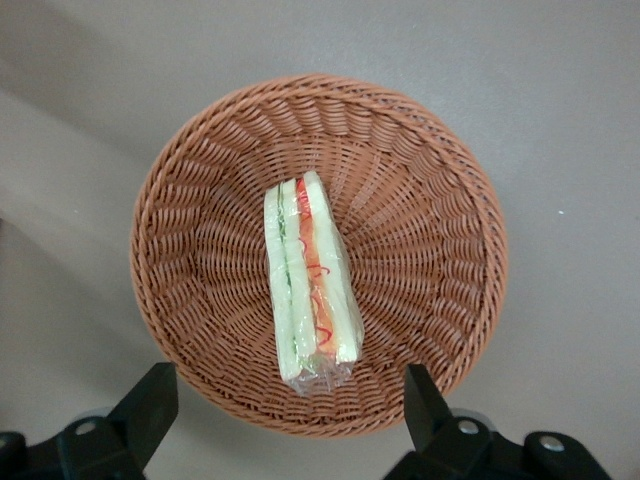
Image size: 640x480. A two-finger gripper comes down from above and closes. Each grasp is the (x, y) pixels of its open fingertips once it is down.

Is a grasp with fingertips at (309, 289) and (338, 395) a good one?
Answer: No

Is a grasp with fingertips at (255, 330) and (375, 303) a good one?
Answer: Yes

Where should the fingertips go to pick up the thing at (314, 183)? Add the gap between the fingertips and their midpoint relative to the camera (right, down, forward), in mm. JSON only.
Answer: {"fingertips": [[254, 320], [371, 291]], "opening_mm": 82, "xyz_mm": [-8, 41, 258]}

